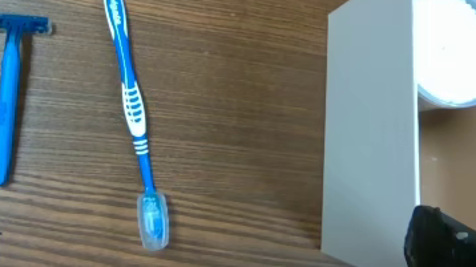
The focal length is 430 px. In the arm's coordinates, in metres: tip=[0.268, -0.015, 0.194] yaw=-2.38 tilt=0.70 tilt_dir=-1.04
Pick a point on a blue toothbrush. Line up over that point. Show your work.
Blue toothbrush: at (152, 205)
Spot straight below the gripper: (142, 190)
Error right in the picture ~ 0.007 m
Error up in the picture ~ -0.009 m
Picture right, in the arm's axes = (cos(yaw), sin(yaw)) = (cos(-2.38), sin(-2.38)) = (-0.724, -0.690)
Picture up, in the arm's axes = (-sin(yaw), cos(yaw)) = (0.690, -0.724)
Move = error right * picture right + error up * picture up = 0.007 * (-0.724, -0.690) + (-0.009) * (0.690, -0.724) = (-0.011, 0.002) m
New position = tip + move = (0.268, -0.015) + (-0.011, 0.002) = (0.257, -0.013) m
Distance to move = sqrt((-0.011)**2 + 0.002**2) = 0.011 m
Lined up before moving (within 0.02 m)? 0.011 < 0.02, so yes
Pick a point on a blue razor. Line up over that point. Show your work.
Blue razor: at (21, 25)
Spot straight below the gripper: (142, 190)
Error right in the picture ~ -0.085 m
Error up in the picture ~ 0.107 m
Picture right, in the arm's axes = (cos(yaw), sin(yaw)) = (cos(-2.38), sin(-2.38)) = (-0.724, -0.690)
Picture up, in the arm's axes = (-sin(yaw), cos(yaw)) = (0.690, -0.724)
Move = error right * picture right + error up * picture up = -0.085 * (-0.724, -0.690) + 0.107 * (0.690, -0.724) = (0.135, -0.019) m
New position = tip + move = (0.268, -0.015) + (0.135, -0.019) = (0.403, -0.034) m
Distance to move = sqrt(0.135**2 + (-0.019)**2) = 0.136 m
Lined up before moving (within 0.02 m)? 0.136 >= 0.02, so no
